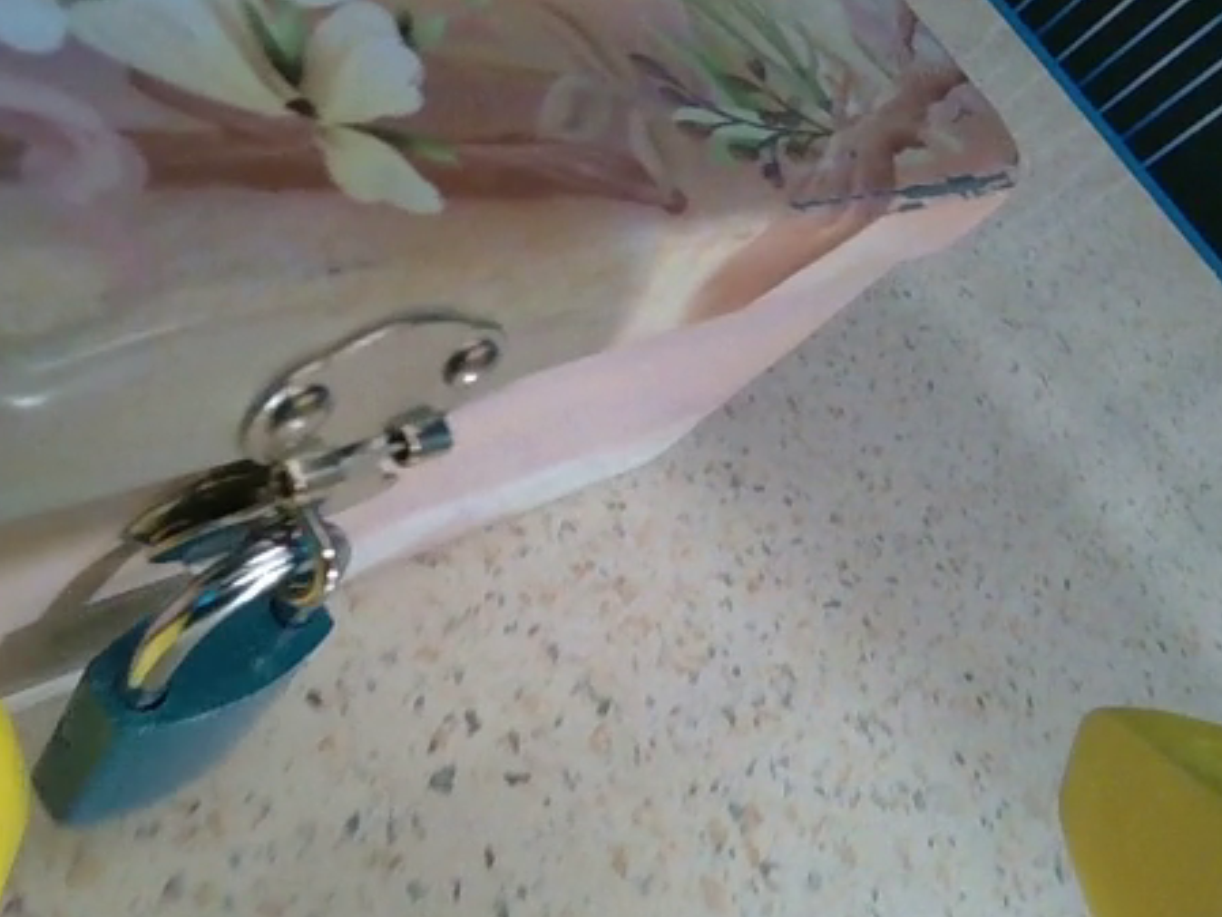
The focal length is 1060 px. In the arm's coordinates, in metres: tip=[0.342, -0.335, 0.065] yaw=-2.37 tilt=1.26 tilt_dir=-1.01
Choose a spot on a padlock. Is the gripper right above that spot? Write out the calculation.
Padlock: pixel (186, 695)
Where the gripper would land: (302, 900)
Error right in the image ≈ -0.028 m
Error up in the image ≈ 0.006 m
Image right, in the arm's axes = (cos(yaw), sin(yaw)) = (cos(-2.37), sin(-2.37)) = (-0.717, -0.697)
Image up, in the arm's axes = (-sin(yaw), cos(yaw)) = (0.697, -0.717)
Move = error right * image right + error up * image up = -0.028 * (-0.717, -0.697) + 0.006 * (0.697, -0.717) = (0.024, 0.015) m
New position = tip + move = (0.342, -0.335) + (0.024, 0.015) = (0.366, -0.320) m
Distance to move = sqrt(0.024^2 + 0.015^2) = 0.028 m
Lined up (within 0.02 m)? 0.028 >= 0.02, so no
